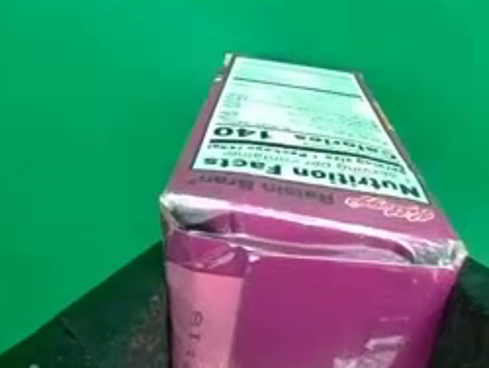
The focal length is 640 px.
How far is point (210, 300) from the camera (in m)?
0.087
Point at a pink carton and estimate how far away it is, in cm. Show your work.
Position in the image: (313, 245)
Opposite edges: (171, 288), (449, 291)
Span in pixels = √((449 − 171)² + (291 − 288)²) = 278 px
True span ≈ 3.8 cm
Depth = focal length × true span / span in pixels = 640 × 3.8 / 278 = 8.7 cm
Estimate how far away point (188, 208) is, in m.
0.086
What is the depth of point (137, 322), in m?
0.075
